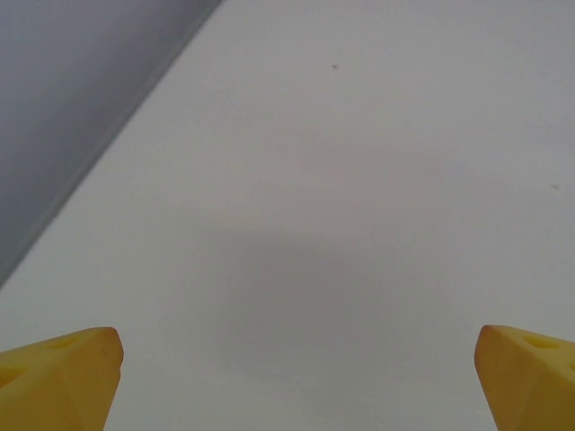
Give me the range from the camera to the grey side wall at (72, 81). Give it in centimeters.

Looking through the camera, the grey side wall at (72, 81) is about 30.2 cm away.

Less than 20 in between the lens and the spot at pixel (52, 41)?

yes

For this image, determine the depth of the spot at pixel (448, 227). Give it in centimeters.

The z-distance from the camera to the spot at pixel (448, 227) is 22.7 cm.

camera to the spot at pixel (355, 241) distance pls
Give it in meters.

From the viewpoint of this photo, the spot at pixel (355, 241) is 0.227 m away.

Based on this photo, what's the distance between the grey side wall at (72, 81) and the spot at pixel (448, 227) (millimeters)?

Taking depth into account, the grey side wall at (72, 81) and the spot at pixel (448, 227) are 324 mm apart.

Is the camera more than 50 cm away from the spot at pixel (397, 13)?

no

